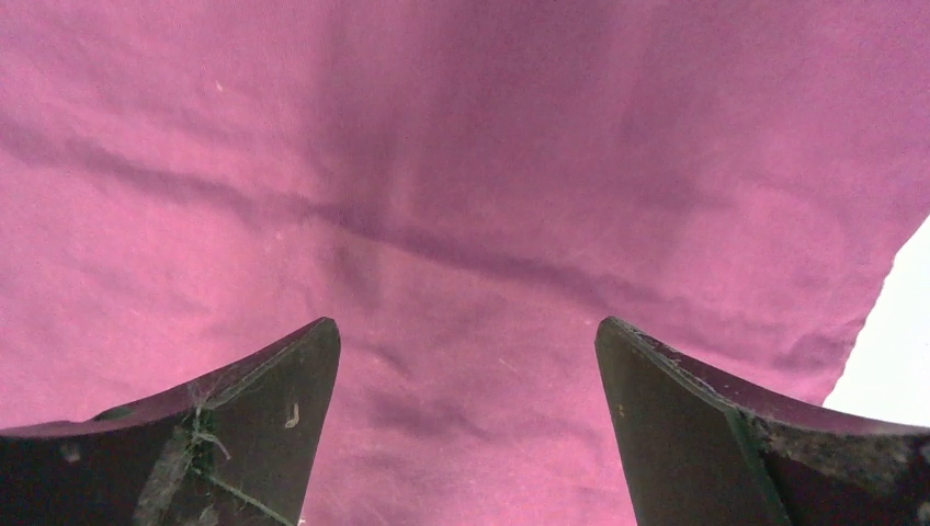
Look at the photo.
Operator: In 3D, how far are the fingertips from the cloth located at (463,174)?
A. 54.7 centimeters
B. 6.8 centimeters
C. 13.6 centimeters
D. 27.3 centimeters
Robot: B
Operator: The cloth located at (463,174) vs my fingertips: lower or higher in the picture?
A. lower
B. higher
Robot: B
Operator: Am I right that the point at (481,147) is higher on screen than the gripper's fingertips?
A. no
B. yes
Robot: B
